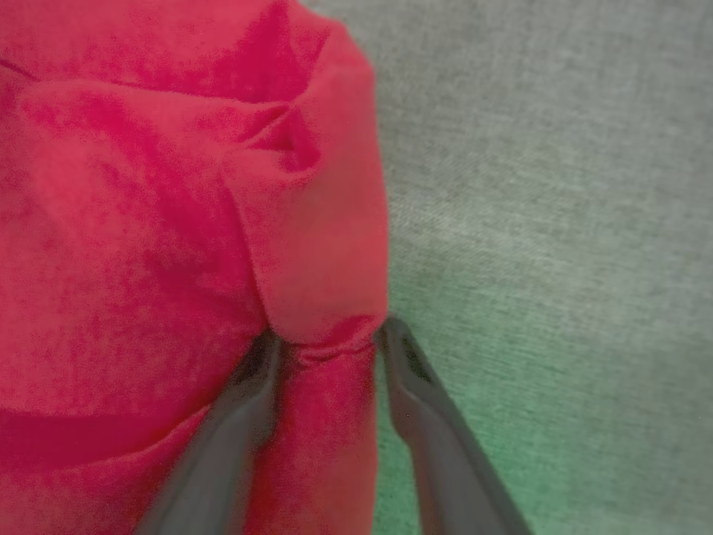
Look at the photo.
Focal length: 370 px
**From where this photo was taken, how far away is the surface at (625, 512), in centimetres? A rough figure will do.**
It's 10 cm away.

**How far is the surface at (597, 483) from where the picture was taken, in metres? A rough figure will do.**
0.10 m or so.

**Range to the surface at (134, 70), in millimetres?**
About 89 mm from the camera.

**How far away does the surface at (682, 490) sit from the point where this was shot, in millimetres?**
About 99 mm from the camera.

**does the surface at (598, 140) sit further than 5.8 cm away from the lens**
yes

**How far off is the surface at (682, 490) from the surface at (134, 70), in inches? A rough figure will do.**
About 7 in, straight-line.

